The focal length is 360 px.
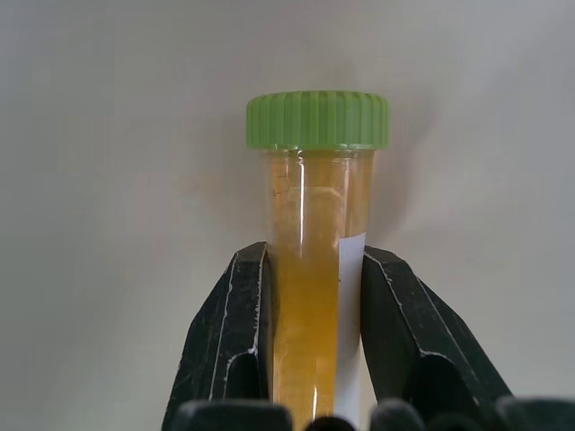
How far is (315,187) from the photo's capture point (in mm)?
80

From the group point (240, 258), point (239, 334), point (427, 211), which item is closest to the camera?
point (239, 334)

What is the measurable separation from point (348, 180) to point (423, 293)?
0.029m

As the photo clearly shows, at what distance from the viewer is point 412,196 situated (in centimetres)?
10.9

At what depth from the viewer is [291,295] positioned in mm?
83

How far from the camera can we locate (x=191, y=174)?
116 mm

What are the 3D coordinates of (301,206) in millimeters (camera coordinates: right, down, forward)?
(4, -2, 81)

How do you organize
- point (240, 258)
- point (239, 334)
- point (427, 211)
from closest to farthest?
point (239, 334)
point (240, 258)
point (427, 211)

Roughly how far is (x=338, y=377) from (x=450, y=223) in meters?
0.058

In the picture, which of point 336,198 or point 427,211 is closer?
point 336,198

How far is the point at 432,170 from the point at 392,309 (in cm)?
5.6

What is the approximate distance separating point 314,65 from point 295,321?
7.5 centimetres

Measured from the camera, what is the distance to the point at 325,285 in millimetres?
81

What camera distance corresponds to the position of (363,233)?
85 mm

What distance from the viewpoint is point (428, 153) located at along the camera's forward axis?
107 mm

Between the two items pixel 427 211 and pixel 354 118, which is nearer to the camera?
pixel 354 118

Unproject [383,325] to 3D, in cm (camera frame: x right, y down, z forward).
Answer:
(2.1, 2.3, 7.4)

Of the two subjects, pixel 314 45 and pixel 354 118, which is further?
pixel 314 45

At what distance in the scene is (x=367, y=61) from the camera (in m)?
0.105

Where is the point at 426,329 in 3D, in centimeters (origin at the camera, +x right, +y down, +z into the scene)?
(2.6, 2.0, 6.2)

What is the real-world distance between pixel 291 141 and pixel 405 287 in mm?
39

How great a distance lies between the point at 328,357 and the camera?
86 mm
